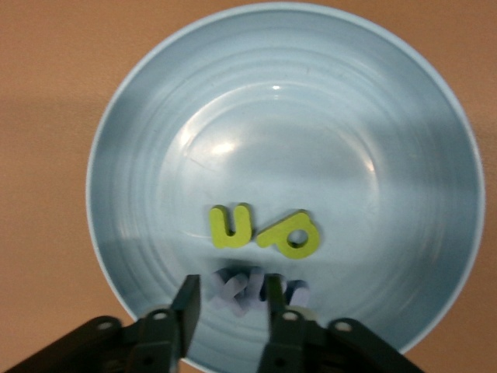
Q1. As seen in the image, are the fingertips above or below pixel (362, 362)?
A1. In the image, the fingertips are above pixel (362, 362).

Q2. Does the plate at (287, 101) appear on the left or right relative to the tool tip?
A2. Right for the plate at (287, 101).

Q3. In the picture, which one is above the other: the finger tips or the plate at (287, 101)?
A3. The plate at (287, 101) appears above the finger tips in the picture.

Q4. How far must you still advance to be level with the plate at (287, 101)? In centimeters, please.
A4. Roughly 0.7 centimeters.

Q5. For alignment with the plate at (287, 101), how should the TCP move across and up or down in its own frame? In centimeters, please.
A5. Move the gripper 3.0 centimeters to the right and 11.0 centimeters up.

